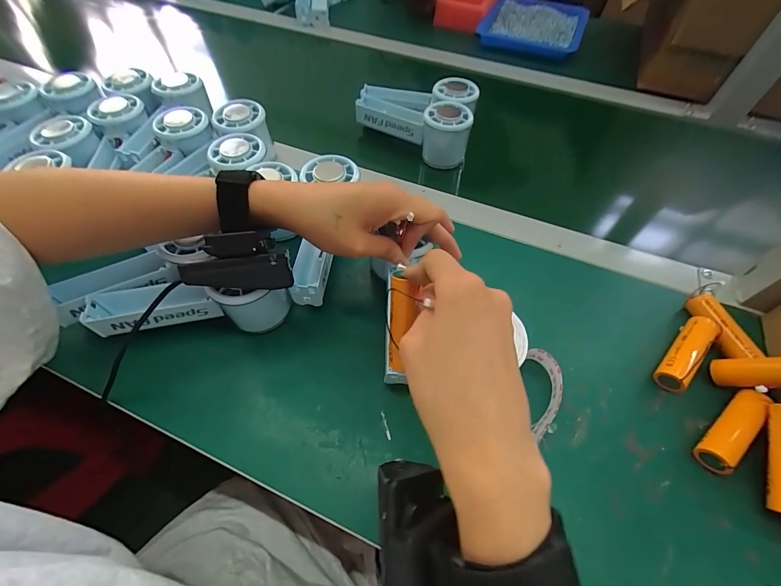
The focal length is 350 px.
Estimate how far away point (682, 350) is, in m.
0.282
